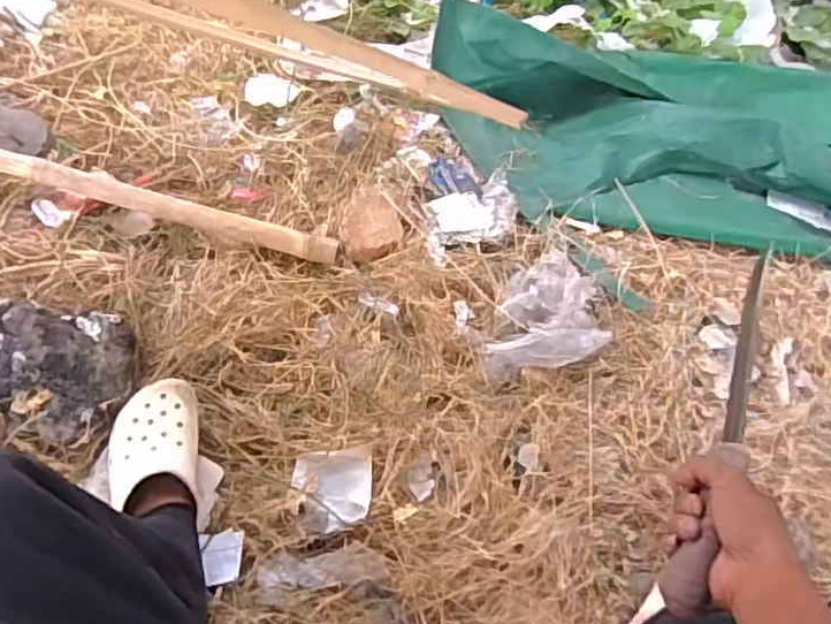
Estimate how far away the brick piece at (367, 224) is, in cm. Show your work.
Edges: (370, 187), (370, 261)
Physical span: about 11.5 cm
Span in the image = 261 - 187 = 74 px
Focal length: about 670 px
Distance = focal length * physical span / span in the image = 670 * 11.5 / 74 = 104.1 cm
